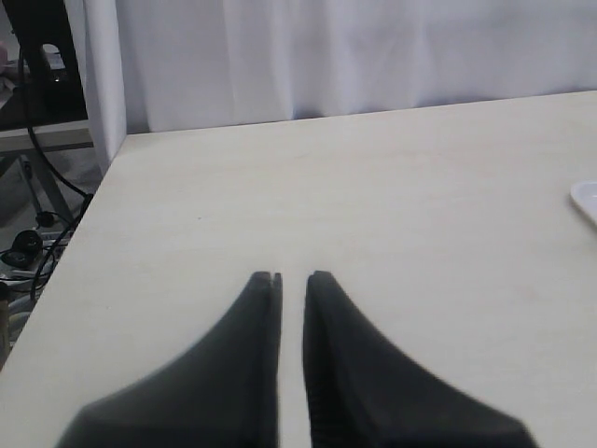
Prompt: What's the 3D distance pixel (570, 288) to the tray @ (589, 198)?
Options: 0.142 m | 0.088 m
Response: 0.142 m

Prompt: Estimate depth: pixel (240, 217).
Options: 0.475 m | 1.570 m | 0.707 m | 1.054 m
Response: 0.475 m

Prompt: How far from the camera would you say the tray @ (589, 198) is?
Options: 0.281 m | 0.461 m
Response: 0.461 m

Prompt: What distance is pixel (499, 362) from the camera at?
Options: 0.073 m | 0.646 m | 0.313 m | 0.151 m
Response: 0.313 m

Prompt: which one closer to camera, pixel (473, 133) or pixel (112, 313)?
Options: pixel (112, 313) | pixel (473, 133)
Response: pixel (112, 313)

